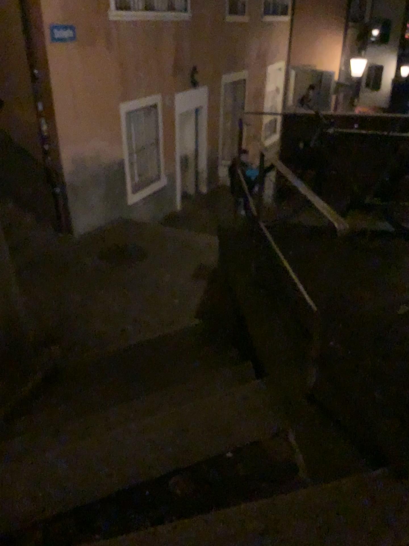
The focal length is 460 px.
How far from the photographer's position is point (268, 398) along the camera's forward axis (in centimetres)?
218

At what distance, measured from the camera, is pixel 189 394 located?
2.47 m

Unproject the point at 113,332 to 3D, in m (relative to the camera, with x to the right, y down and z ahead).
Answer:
(-0.95, 0.69, 4.77)

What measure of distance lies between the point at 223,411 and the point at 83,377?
5.16 ft

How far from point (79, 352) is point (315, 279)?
7.81 feet

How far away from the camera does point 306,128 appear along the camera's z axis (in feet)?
12.0

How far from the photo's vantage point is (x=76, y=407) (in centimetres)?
252

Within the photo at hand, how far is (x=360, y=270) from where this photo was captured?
321 centimetres

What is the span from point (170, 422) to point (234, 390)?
411 millimetres

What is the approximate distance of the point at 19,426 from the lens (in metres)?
2.35

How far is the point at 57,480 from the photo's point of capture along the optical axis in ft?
5.69

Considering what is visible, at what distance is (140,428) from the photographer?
2.06m

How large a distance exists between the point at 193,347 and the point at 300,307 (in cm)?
113

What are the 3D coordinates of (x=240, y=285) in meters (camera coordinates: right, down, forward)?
(0.25, 0.13, 3.08)

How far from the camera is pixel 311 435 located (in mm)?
1936

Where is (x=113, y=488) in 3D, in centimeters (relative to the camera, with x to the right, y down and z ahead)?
(-34, 82, 170)
